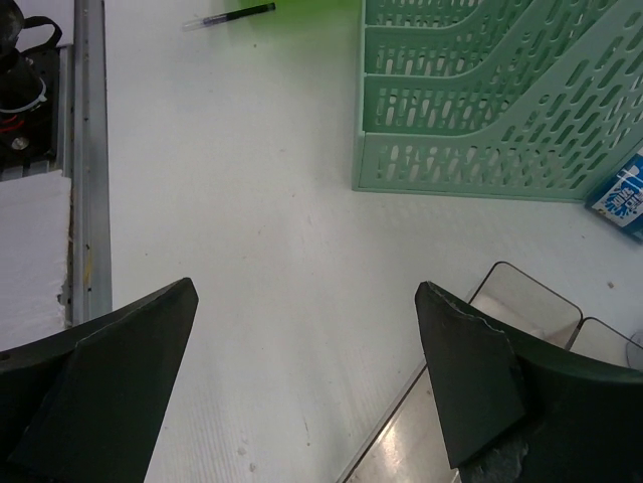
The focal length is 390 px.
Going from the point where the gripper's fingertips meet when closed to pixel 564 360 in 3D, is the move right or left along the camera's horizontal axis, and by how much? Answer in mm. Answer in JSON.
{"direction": "right", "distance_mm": 54}

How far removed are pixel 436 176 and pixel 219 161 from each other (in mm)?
247

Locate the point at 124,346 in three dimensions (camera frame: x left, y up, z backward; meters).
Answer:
(0.049, -0.025, -0.097)

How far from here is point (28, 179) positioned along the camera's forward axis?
451 millimetres

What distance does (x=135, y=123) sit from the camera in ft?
1.609

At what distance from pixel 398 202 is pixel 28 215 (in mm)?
406

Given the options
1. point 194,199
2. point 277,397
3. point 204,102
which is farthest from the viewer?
point 204,102

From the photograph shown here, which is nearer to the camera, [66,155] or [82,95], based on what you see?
[66,155]

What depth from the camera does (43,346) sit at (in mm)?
84

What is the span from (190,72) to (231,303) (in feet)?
1.122

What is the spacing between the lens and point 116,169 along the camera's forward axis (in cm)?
45.7

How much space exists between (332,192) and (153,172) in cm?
20.9

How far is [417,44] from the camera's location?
1.491 ft

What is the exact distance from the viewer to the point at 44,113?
19.36 inches

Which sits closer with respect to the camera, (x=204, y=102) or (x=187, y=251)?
(x=187, y=251)

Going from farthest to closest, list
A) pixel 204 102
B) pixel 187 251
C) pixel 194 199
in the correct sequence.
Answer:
pixel 204 102 > pixel 194 199 > pixel 187 251

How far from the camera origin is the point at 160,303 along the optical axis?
4.74 inches

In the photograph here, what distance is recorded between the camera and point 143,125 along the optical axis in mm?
488

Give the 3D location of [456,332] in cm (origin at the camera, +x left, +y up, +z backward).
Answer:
(-3.7, -2.4, -10.9)

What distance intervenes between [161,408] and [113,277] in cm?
31.8

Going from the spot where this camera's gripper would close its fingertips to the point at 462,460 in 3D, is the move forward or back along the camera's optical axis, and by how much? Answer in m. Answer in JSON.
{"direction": "back", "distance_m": 0.045}

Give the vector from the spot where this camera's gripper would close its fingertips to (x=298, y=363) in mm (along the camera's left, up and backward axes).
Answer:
(14, -88, -205)

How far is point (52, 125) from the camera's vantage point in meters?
0.484

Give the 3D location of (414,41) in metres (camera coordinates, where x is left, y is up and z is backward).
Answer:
(-0.107, 0.237, -0.451)

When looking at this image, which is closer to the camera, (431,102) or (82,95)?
(431,102)

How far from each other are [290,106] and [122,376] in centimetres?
45.8

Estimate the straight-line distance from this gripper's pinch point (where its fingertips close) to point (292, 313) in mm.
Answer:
232
